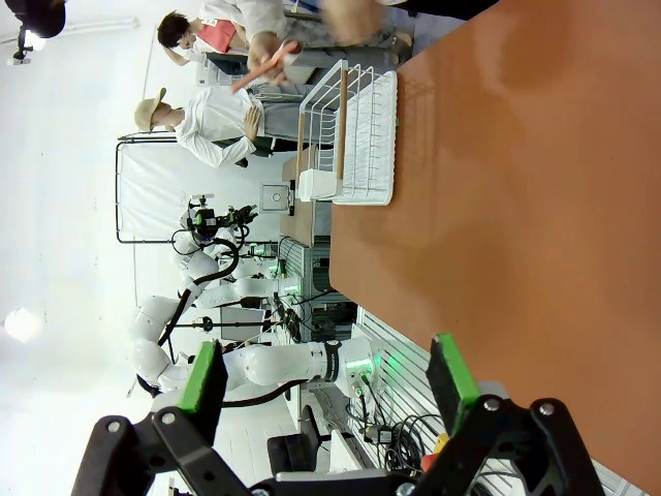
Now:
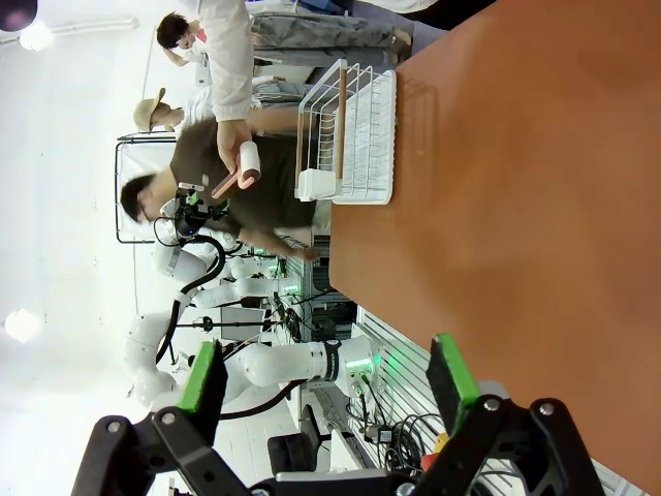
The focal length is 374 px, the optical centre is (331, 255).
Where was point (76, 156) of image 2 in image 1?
[77, 156]
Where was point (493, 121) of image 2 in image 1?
[493, 122]
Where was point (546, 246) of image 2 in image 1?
[547, 247]
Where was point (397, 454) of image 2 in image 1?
[396, 454]
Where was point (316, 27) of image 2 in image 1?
[317, 27]
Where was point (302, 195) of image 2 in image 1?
[302, 195]
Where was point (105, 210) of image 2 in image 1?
[105, 210]
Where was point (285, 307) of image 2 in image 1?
[285, 307]
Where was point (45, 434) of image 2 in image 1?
[45, 434]
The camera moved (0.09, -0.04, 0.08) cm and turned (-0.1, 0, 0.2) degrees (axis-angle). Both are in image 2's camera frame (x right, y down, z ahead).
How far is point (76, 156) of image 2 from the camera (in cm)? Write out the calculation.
Same point in image 1: (77, 156)
Lens distortion: too large to triangulate
Depth by eye ≈ 284.1 cm
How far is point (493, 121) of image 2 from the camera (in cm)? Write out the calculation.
Same point in image 1: (493, 122)
Lens distortion: too large to triangulate
Depth by eye ≈ 50.7 cm
